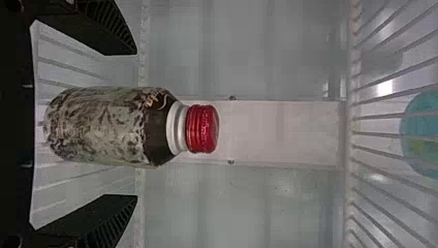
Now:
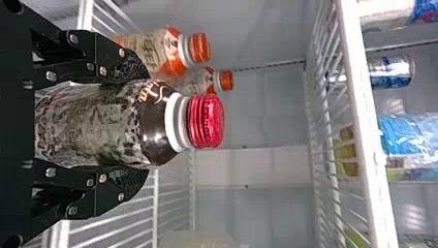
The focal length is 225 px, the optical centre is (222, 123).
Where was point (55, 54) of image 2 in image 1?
moved
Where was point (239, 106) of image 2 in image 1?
[228, 29]
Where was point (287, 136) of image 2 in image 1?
[307, 85]
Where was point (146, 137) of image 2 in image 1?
moved
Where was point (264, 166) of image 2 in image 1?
[264, 133]
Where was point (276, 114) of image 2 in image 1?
[291, 45]
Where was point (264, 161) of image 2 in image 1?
[265, 124]
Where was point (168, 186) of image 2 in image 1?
hidden
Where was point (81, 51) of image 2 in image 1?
moved
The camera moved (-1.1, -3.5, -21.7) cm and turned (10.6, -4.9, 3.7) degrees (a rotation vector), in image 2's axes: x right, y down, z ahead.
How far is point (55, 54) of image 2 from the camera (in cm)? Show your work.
In image 1: it moved, so can't triangulate
Estimated depth ~ 11.2 cm
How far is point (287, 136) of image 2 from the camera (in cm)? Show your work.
In image 1: (307, 85)
Lens distortion: small
With the camera's turn undone = (307, 85) rotated by (-10.6, 4.9, -3.7) degrees = (327, 120)
Parallax in x = 327 - 287 = 40 px
Pixels from centre = 327 - 222 = 105 px
Depth = (focal length * move right - pixels from centre * move ahead) / parallax = (225 * (-1.1) - 105 * (-21.7)) / 40 = (-247.5 - (-2278.5)) / 40 = 2031 / 40 = 50.8 cm
